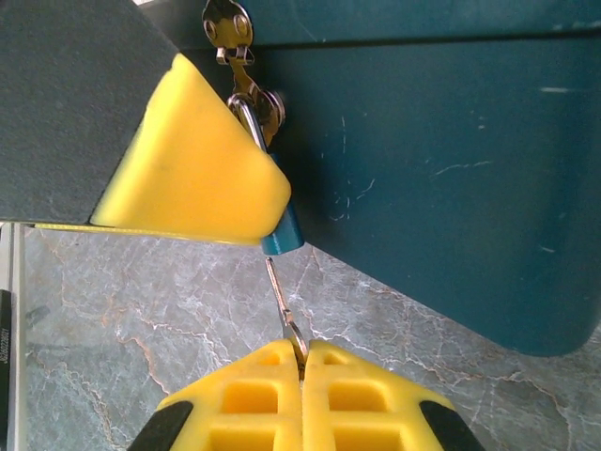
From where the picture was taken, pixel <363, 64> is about 6.6 cm away.
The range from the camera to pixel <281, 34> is 7.3 cm.
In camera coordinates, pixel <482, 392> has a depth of 12.6 cm.
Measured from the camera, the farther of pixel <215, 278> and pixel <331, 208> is pixel <215, 278>.
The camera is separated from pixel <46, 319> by 32.7 cm.
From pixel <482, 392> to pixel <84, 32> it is 14.9 cm.
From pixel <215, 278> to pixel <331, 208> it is 15.5 cm.
